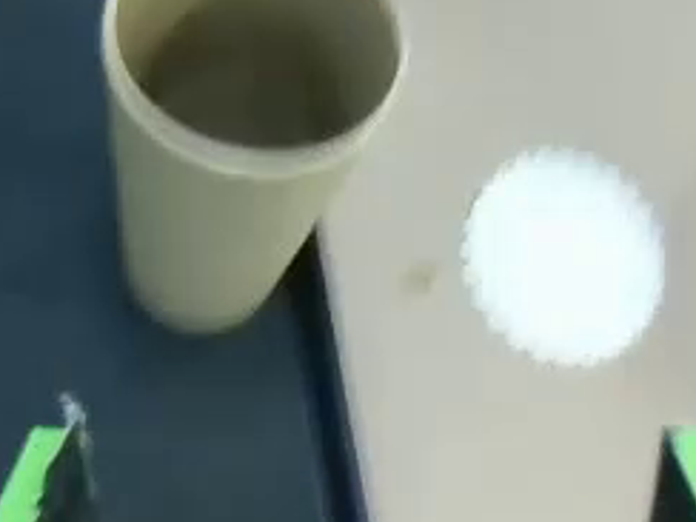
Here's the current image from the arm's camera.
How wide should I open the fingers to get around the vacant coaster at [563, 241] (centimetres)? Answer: Around 10.0 cm
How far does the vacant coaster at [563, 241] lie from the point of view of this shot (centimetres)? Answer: Around 47.0 cm
